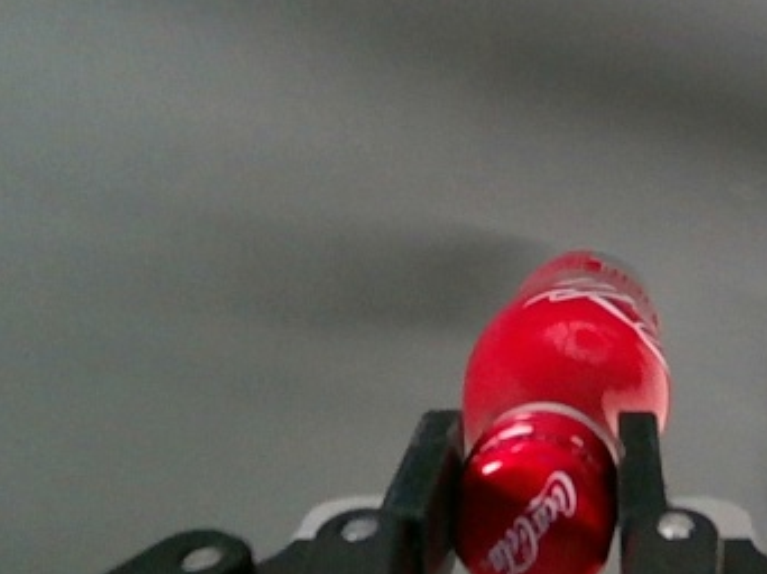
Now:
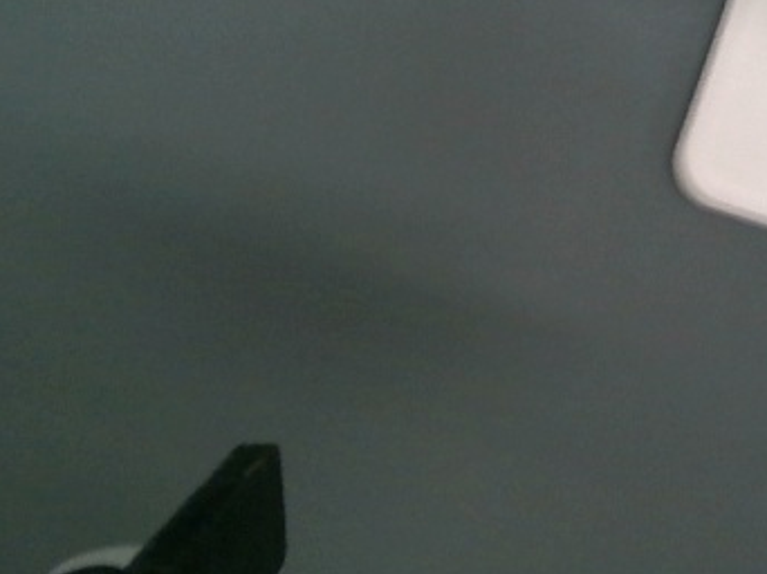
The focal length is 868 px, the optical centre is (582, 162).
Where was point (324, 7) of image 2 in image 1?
[321, 352]
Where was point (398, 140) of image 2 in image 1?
hidden
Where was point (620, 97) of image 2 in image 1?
[714, 442]
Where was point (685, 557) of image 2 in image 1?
out of view
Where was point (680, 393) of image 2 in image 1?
out of view
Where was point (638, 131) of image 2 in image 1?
[739, 483]
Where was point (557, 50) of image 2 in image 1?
hidden
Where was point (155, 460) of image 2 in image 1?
out of view
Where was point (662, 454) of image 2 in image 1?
out of view
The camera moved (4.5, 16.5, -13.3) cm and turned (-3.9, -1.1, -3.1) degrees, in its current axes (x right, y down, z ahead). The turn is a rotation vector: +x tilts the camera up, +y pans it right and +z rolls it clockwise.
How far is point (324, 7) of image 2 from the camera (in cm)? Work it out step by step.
In image 1: (321, 352)
Lens distortion: small
Corrected for the turn = (321, 352) rotated by (3.9, 1.1, 3.1) degrees = (334, 276)
Shift in y = 276 - 7 = 269 px
Pixels from centre = 276 - 162 = 114 px
Depth = (focal length * move down - pixels from centre * move ahead) / shift = (868 * 16.5 - 114 * (-13.3)) / 269 = (14322 - (-1516.2)) / 269 = 15838.2 / 269 = 58.9 cm
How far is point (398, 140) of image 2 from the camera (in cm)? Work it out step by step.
In image 1: hidden, so can't triangulate
Estimated depth: about 59.6 cm
